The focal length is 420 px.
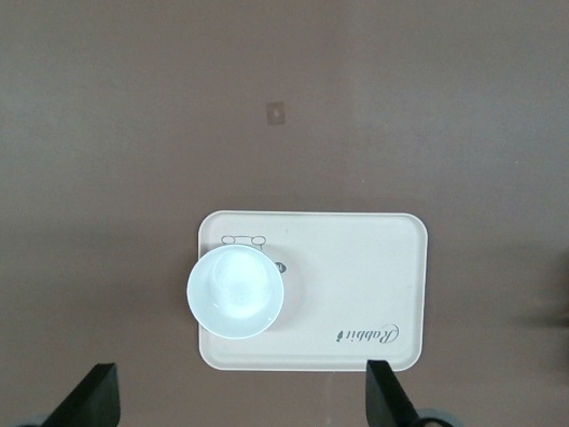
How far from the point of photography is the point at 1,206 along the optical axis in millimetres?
545

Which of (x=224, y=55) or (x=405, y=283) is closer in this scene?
(x=224, y=55)

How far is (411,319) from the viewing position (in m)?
0.580

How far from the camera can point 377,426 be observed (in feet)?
0.439

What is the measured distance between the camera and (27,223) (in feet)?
1.800

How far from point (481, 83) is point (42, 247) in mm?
626

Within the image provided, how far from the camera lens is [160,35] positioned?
0.532 meters

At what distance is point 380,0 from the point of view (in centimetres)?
53.9

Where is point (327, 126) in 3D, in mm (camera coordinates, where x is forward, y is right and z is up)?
(552, 56, 114)

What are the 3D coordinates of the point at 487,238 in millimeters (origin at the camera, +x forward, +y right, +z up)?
(576, 276, -34)

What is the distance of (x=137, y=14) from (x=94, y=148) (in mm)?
182

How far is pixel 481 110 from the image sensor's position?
21.97 inches

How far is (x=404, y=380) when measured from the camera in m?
0.591

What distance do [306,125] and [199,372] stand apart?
1.210 feet

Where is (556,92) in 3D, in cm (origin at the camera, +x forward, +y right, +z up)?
(56.0, 36.0, 16.1)

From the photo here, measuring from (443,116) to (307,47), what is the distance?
20.1cm

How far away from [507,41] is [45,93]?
1.994ft

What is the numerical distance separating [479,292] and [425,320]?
0.274ft

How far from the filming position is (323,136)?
55.3 centimetres
